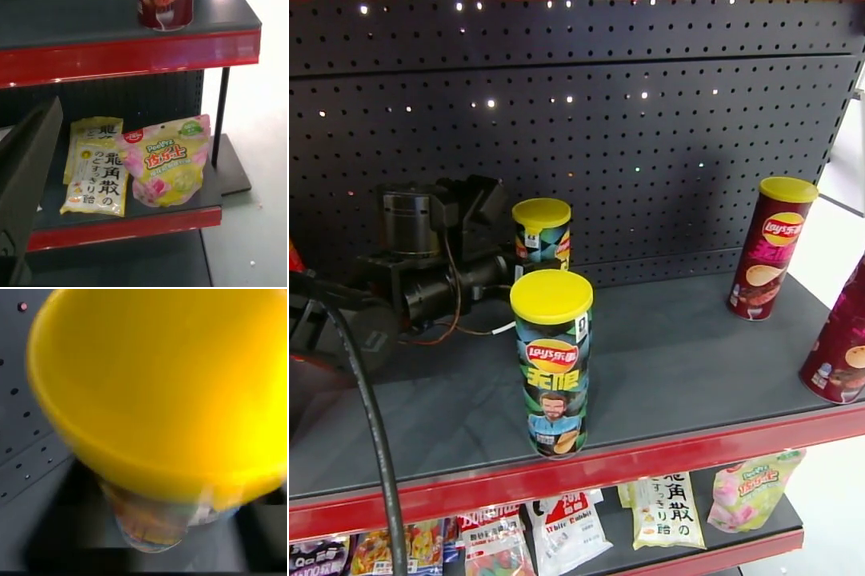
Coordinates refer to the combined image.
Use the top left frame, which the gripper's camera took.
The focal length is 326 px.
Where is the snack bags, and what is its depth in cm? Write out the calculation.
Pixel: (140, 164)
Endpoints: (130, 174), (207, 155)
Apparent size = √((207 - 130)² + (174 - 155)²) = 79 px
True size ≈ 15.4 cm
Distance = focal length × true size / apparent size = 326 × 15.4 / 79 = 63.5 cm
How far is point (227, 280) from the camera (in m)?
1.05
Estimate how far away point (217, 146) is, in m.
1.24
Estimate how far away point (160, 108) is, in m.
0.87
